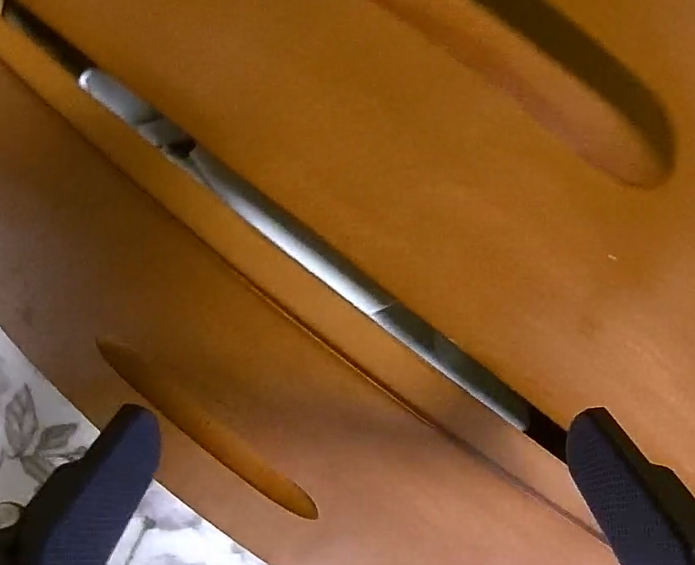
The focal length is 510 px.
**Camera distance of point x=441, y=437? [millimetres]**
About 131 millimetres from the camera.

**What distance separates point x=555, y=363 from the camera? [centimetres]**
I'd estimate 13.3 centimetres.

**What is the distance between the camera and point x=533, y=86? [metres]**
I'd estimate 0.101 metres.

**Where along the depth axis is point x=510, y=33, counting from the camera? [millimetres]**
It's 97 millimetres away.

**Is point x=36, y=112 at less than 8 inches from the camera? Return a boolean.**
true

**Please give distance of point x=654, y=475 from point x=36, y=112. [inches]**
approx 7.5 inches

